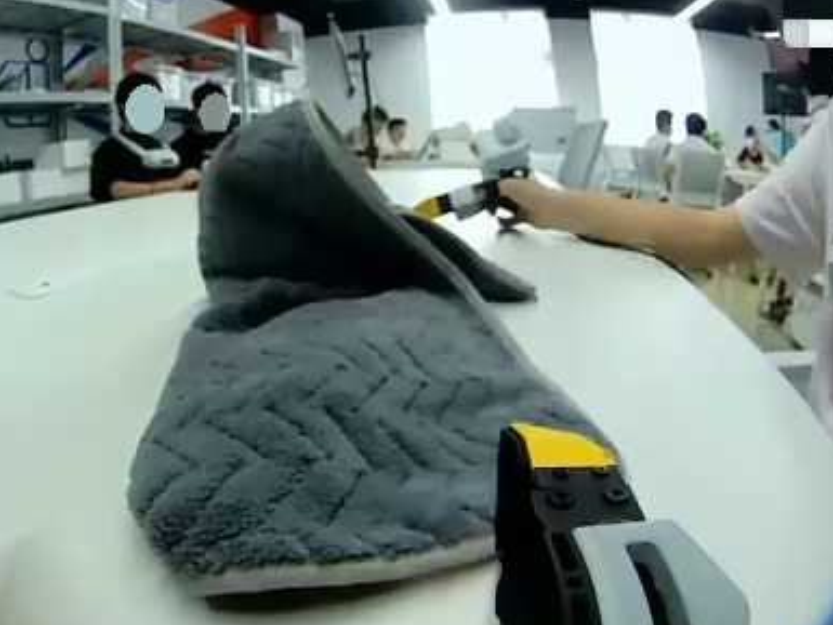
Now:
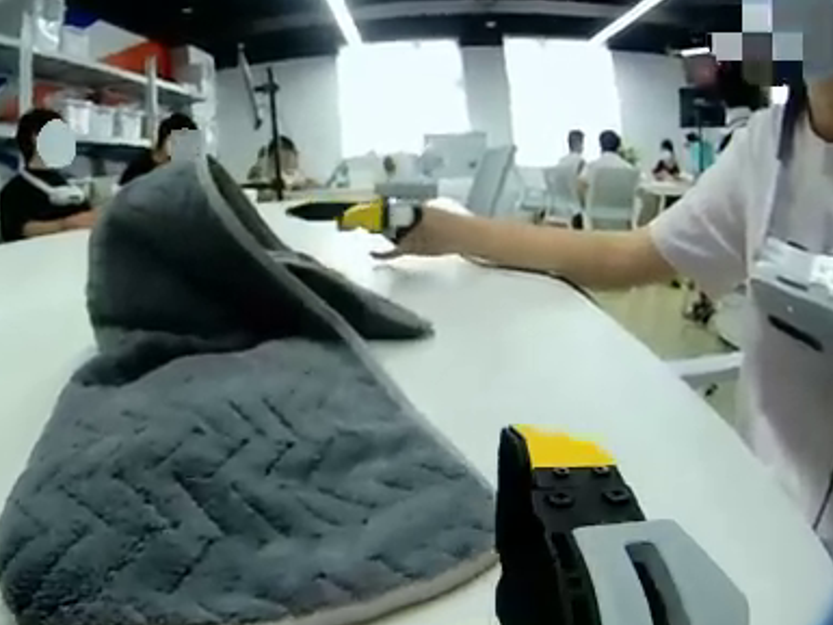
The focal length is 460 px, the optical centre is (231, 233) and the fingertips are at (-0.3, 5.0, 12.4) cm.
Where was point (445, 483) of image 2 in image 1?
[564, 428]
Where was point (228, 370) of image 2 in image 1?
[356, 315]
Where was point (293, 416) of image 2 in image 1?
[424, 358]
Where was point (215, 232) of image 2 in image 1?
[332, 183]
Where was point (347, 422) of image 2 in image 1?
[470, 368]
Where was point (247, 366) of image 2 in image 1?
[374, 311]
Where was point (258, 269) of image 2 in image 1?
[376, 220]
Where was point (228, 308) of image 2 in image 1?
[343, 259]
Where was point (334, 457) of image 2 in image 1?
[462, 399]
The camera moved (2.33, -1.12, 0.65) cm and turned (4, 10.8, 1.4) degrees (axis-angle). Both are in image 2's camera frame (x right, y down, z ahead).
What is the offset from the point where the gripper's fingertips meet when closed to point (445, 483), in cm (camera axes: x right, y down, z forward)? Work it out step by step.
Same point in image 1: (564, 428)
Lens distortion: significant, but it mostly cancels in the depth
With the camera's turn undone = (564, 428) rotated by (-4, -10.8, -1.4) degrees = (458, 437)
Parallax in y = 437 - 483 = -46 px
Pixels from centre = 437 - 233 = 204 px
Depth = (focal length * move down - pixels from centre * move ahead) / parallax = (460 * (-1.12) - 204 * 0.65) / (-46) = (-515.2 - 132.6) / (-46) = -647.8 / (-46) = 14.1 cm
Right of the camera ~ 8.1 cm
Down from the camera ~ 9.4 cm
Offset = (right, down, depth) - fingertips = (8.1, 9.4, 14.1) - (-0.3, 5.0, 12.4) = (8.4, 4.4, 1.7) cm
Is that point where the fingertips would close? no
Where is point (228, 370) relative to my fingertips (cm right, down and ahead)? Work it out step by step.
Same point in image 1: (356, 315)
Lens distortion: too large to triangulate
Estimated depth ~ 20.7 cm
Right of the camera ~ -0.1 cm
Down from the camera ~ 6.4 cm
Offset = (right, down, depth) - fingertips = (-0.1, 6.4, 20.7) - (-0.3, 5.0, 12.4) = (0.2, 1.4, 8.3) cm
Is that point where the fingertips would close? no
